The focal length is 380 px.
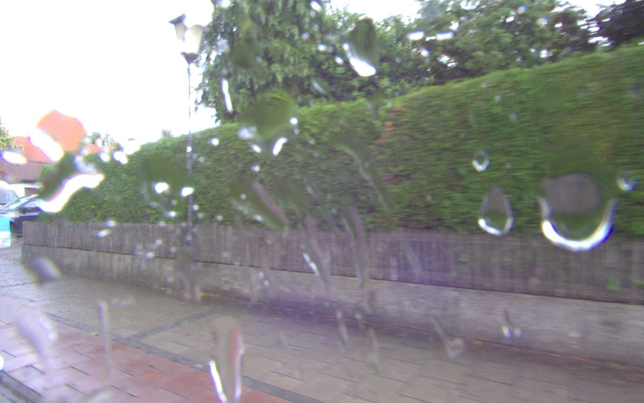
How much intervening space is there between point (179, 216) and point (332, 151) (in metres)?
3.26

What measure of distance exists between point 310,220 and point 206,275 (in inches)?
87.9

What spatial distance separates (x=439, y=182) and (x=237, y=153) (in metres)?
3.05

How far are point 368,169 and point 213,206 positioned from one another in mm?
2801

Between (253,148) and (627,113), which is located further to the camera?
(253,148)

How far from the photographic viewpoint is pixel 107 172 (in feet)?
26.1

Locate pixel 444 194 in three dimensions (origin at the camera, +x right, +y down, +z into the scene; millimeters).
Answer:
(1254, -70, 3827)

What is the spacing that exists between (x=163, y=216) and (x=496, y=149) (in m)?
5.57

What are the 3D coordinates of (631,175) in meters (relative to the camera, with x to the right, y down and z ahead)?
(2.48, -0.20, 2.94)

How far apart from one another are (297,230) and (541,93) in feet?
10.2

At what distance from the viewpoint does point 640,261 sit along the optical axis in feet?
9.80

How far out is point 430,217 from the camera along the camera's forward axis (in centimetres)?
392

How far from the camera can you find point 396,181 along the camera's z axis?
4.22m

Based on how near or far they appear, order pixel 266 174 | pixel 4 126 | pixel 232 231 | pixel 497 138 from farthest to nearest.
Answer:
1. pixel 4 126
2. pixel 232 231
3. pixel 266 174
4. pixel 497 138

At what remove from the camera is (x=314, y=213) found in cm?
484

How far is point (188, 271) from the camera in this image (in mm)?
6051

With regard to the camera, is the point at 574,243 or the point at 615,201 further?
the point at 574,243

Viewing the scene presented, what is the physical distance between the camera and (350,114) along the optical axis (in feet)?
15.0

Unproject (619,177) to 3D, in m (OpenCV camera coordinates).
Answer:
(2.43, -0.19, 2.99)

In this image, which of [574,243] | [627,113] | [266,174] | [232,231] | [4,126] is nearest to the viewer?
[627,113]

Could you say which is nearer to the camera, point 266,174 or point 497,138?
point 497,138

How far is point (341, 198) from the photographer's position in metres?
4.54

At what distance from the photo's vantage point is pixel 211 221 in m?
6.04
